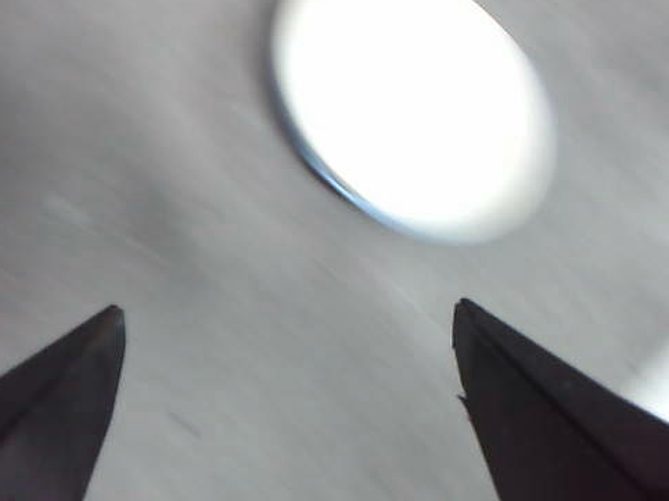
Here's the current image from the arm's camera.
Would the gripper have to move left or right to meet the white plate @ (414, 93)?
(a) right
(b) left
(a) right
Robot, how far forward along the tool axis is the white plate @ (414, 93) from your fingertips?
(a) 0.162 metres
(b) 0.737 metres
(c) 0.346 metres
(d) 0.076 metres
(c) 0.346 metres
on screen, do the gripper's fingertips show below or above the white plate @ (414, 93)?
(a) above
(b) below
(b) below
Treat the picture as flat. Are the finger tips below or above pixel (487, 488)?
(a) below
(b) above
(b) above
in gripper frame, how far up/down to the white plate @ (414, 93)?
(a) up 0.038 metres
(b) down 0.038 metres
(b) down 0.038 metres
